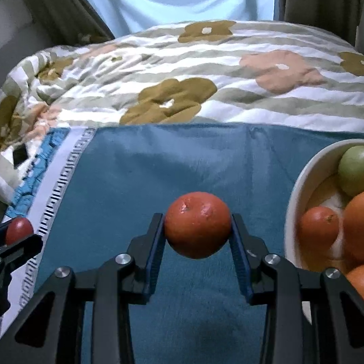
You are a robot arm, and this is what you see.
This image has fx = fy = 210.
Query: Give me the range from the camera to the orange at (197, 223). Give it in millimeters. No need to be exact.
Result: 94 mm
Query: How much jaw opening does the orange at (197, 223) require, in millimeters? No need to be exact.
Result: 34 mm
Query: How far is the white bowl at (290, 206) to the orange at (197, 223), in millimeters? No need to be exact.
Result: 87 mm
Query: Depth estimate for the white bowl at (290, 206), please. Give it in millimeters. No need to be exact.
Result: 144 mm
